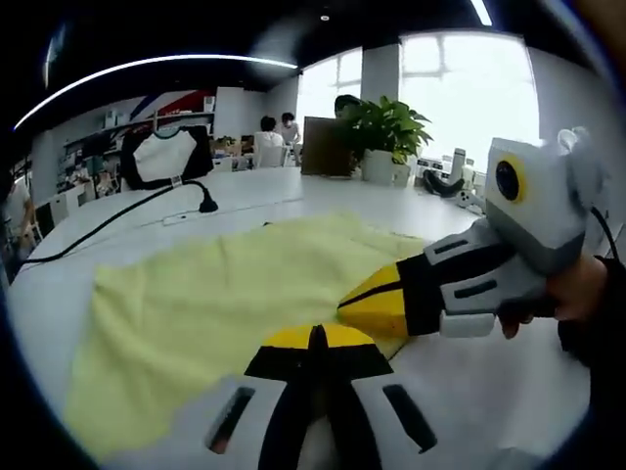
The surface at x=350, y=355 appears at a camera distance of 7.2 centimetres.
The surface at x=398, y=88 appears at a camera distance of 198.8 centimetres.
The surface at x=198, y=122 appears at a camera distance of 359.9 centimetres.
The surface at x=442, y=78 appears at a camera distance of 155.4 centimetres.
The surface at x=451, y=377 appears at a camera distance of 8.3 centimetres.
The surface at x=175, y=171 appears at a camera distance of 72.3 centimetres.
